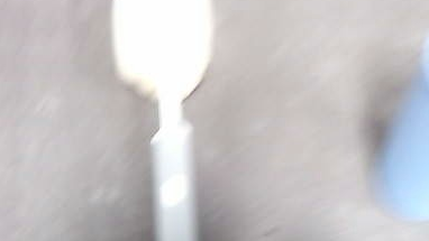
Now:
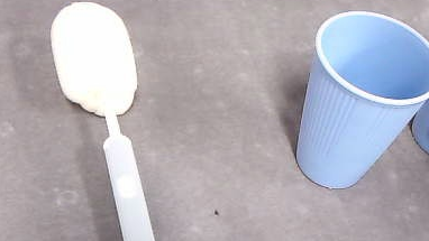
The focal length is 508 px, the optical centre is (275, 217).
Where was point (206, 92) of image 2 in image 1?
[281, 82]
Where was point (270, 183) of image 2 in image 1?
[340, 203]
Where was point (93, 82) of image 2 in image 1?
[151, 61]
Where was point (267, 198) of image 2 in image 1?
[334, 222]
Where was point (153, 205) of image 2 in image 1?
[200, 214]
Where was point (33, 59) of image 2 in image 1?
[93, 22]
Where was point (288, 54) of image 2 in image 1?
[384, 44]
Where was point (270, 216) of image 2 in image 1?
out of view
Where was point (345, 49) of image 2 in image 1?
out of view
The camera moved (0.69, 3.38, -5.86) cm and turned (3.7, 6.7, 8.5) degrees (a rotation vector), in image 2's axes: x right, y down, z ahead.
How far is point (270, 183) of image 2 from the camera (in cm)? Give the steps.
In image 1: (340, 203)
Lens distortion: small
Without the rotation = (340, 203) rotated by (-3.7, -6.7, -8.5) degrees = (280, 231)
Parallax in y = 231 − 183 = 48 px
Pixels from centre = 231 − 217 = 14 px
Depth = (focal length × move down − pixels from centre × move ahead) / parallax = (508 × 3.38 − 14 × (-5.86)) / 48 = (1717.04 − (-82.04)) / 48 = 1799.08 / 48 = 37.5 cm
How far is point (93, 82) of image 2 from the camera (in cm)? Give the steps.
In image 1: (151, 61)
Lens distortion: small
Without the rotation = (151, 61) rotated by (-3.7, -6.7, -8.5) degrees = (69, 116)
Parallax in y = 116 − 82 = 34 px
Pixels from centre = 116 − 217 = -101 px
Depth = (focal length × move down − pixels from centre × move ahead) / parallax = (508 × 3.38 − (-101) × (-5.86)) / 34 = (1717.04 − 591.86) / 34 = 1125.18 / 34 = 33.1 cm
